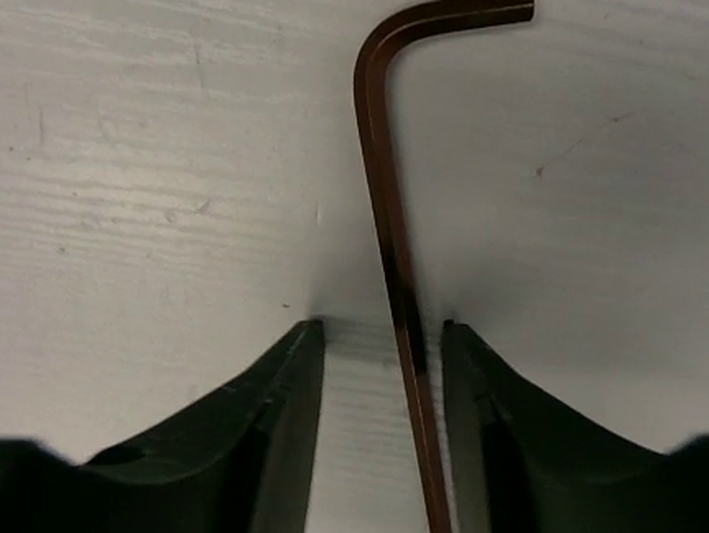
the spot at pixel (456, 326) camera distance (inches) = 5.3
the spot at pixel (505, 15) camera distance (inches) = 4.4
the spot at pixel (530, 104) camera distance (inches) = 4.8
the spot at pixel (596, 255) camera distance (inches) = 5.3
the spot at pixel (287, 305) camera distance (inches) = 5.7
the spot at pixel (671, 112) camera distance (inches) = 4.7
